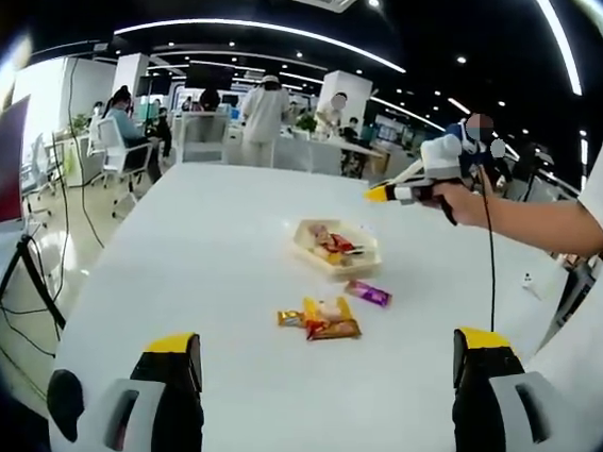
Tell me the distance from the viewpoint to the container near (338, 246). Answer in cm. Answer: It's 50.6 cm away.
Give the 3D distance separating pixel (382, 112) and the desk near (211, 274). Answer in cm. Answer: Straight line: 622.9 cm.
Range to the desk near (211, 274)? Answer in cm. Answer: The desk near (211, 274) sits about 37.8 cm away.
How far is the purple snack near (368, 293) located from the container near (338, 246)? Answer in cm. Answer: Just about 14.6 cm.
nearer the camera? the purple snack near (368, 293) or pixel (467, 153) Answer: Pixel (467, 153) is in front.
